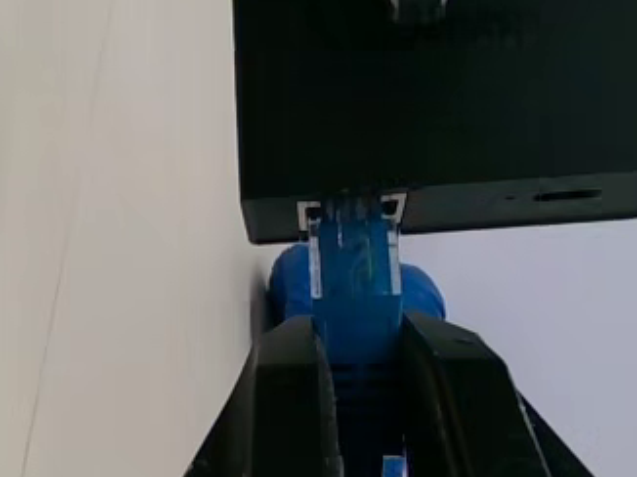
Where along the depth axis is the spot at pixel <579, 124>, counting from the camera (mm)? Close to 106 mm.
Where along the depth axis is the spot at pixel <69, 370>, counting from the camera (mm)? Close to 319 mm.
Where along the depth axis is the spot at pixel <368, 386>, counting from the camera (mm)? Close to 92 mm.
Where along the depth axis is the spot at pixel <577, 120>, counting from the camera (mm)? Close to 106 mm.
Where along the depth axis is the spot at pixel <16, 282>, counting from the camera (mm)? Close to 293 mm.
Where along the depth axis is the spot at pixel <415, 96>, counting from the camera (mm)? Close to 102 mm.
